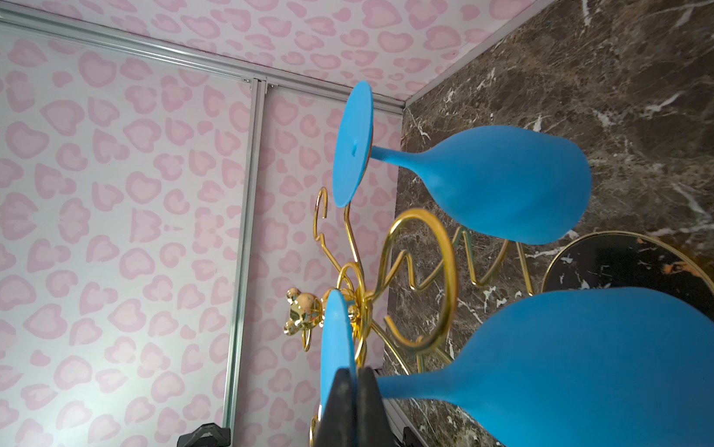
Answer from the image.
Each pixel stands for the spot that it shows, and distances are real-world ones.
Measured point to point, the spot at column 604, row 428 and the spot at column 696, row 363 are 0.048 m apart.
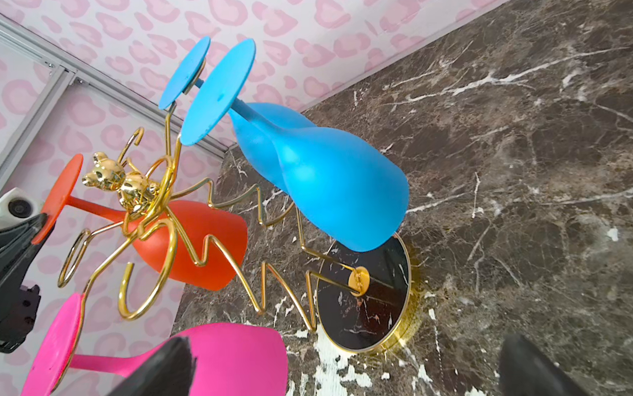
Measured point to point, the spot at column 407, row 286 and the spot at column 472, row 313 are 0.072 m apart.
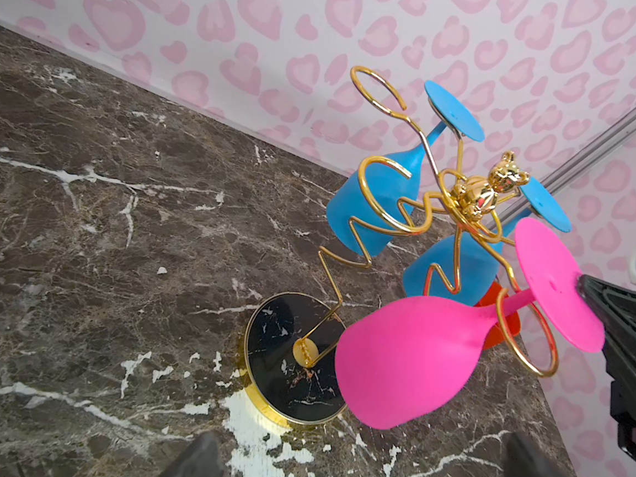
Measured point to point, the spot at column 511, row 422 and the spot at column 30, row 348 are 0.674 m apart.
